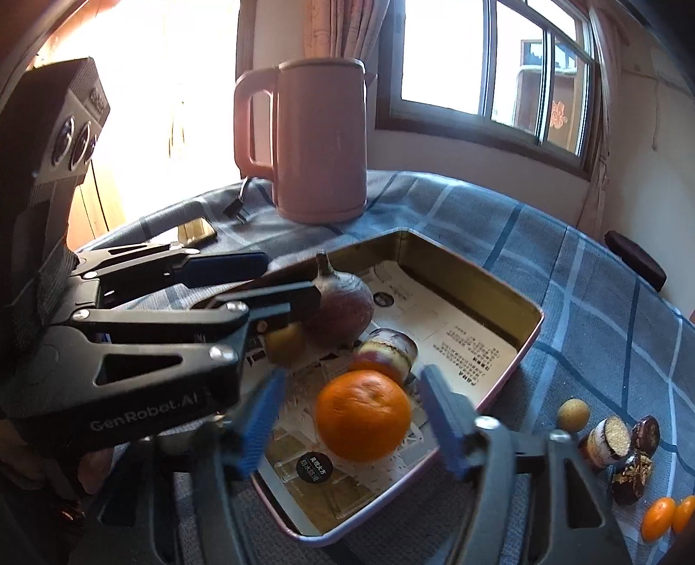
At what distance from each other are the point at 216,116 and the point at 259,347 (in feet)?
3.53

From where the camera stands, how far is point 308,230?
0.32 metres

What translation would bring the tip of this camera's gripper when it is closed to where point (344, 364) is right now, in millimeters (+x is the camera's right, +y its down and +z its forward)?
(-5, 7, 45)

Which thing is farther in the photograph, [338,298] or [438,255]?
[438,255]

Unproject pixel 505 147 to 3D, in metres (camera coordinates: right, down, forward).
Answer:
(0.824, -0.807, 1.073)

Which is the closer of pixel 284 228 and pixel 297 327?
pixel 297 327

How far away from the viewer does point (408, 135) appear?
38.02 inches

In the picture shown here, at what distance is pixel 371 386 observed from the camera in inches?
4.83

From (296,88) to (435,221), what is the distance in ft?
0.82

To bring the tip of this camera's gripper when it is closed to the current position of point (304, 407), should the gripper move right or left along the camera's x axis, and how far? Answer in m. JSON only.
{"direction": "left", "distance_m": 0.028}

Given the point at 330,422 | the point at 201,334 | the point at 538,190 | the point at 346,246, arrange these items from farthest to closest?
the point at 538,190 → the point at 346,246 → the point at 330,422 → the point at 201,334

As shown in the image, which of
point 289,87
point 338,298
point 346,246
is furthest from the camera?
point 289,87

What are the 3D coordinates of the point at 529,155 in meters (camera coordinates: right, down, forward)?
(1.037, -0.833, 1.121)

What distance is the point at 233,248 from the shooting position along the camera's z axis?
0.28m

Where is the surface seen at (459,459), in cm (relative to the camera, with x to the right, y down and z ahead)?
(3.2, 4.7, 6.4)

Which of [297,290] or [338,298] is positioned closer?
[297,290]

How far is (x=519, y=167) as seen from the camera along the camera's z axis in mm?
1160

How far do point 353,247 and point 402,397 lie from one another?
127mm

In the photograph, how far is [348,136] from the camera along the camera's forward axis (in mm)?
299

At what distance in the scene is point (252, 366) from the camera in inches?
6.55

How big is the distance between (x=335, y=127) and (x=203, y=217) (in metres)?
0.23

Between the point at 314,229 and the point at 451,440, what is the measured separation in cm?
29.8

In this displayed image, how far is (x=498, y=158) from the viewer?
111.0 cm

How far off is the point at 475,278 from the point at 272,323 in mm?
162

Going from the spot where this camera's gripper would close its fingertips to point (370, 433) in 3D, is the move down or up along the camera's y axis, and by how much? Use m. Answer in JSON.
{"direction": "down", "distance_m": 0.022}

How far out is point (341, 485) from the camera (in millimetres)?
112

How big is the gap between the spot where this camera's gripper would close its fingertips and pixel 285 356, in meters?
0.06
